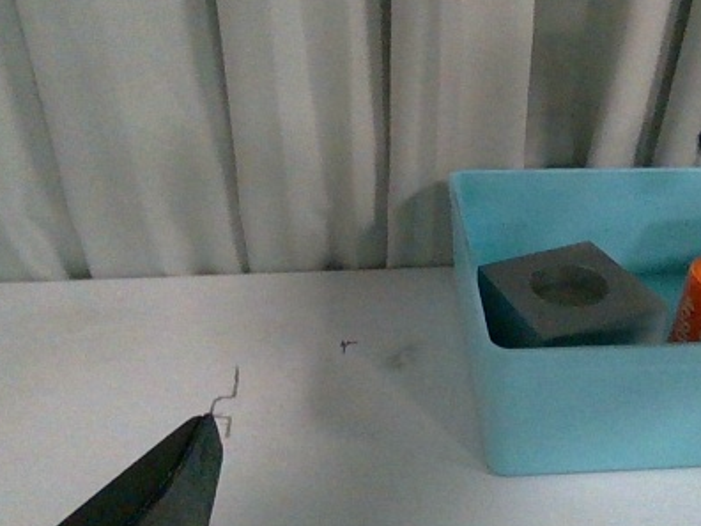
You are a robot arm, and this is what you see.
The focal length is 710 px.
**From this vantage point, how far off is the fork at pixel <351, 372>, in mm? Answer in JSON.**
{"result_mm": null}

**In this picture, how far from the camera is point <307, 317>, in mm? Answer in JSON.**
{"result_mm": 579}

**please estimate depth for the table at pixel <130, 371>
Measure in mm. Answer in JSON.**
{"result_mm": 534}

